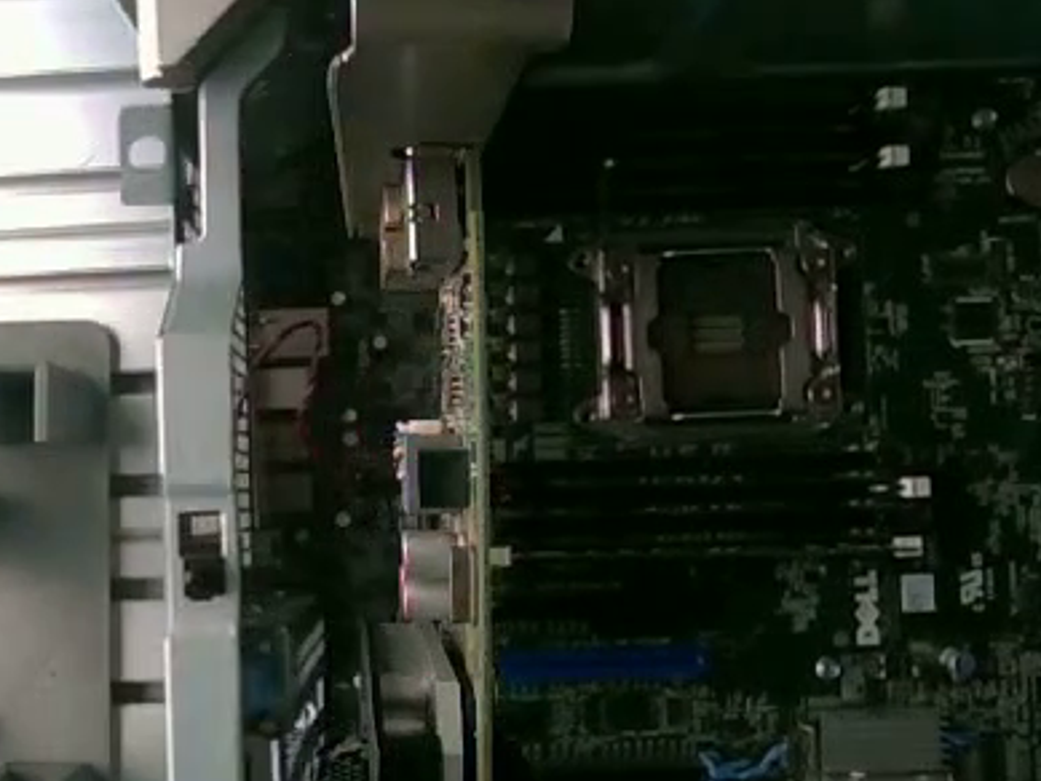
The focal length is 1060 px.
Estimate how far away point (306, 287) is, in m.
0.384
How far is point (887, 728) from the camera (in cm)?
36.7
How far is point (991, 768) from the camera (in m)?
0.370
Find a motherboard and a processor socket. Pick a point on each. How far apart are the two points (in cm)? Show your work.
Motherboard: at (801, 557), depth ≈ 37.3 cm
Processor socket: at (713, 322), depth ≈ 37.6 cm
Difference across the image ≈ 8.9 cm
Depth difference = 37.6 − 37.3 = 0.3 cm
Total distance = √(difference across the image² + depth difference²) = √(8.9² + 0.3²) = 8.9 cm
